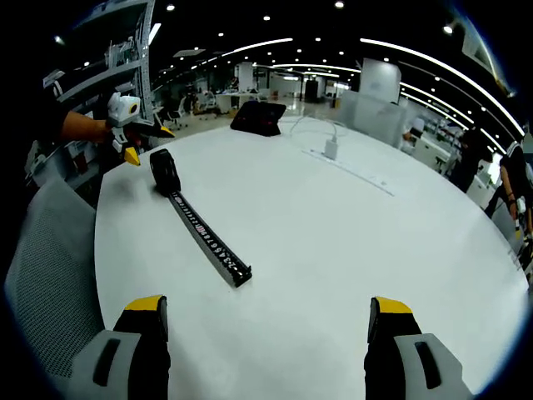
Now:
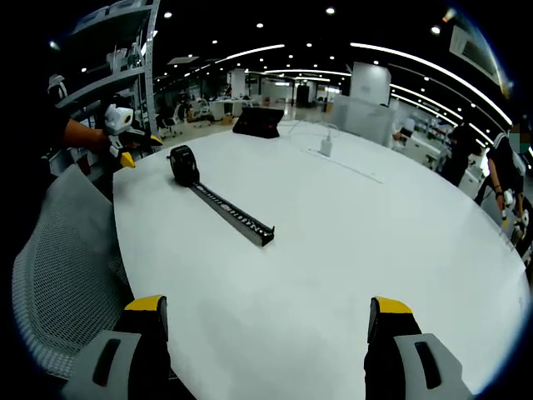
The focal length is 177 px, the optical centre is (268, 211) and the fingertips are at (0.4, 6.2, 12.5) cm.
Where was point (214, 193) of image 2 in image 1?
[192, 208]
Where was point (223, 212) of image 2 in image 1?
[198, 233]
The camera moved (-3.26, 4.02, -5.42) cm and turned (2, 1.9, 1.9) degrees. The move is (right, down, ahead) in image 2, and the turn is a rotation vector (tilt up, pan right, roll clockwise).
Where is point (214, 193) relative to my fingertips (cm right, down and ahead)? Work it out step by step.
Same point in image 1: (192, 208)
Lens distortion: too large to triangulate
Depth ~ 32.5 cm
Right of the camera ~ -10.4 cm
Down from the camera ~ -3.4 cm
From the fingertips = (right, down, depth) - fingertips = (-10.4, -3.4, 32.5) - (0.4, 6.2, 12.5) = (-10.8, -9.6, 20.0) cm
Is that point where the fingertips would close? no
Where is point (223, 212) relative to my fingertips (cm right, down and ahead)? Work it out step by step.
Same point in image 1: (198, 233)
Lens distortion: too large to triangulate
Depth ~ 28.5 cm
Right of the camera ~ -7.5 cm
Down from the camera ~ 0.1 cm
From the fingertips = (right, down, depth) - fingertips = (-7.5, 0.1, 28.5) - (0.4, 6.2, 12.5) = (-7.9, -6.1, 16.0) cm
Is that point where the fingertips would close? no
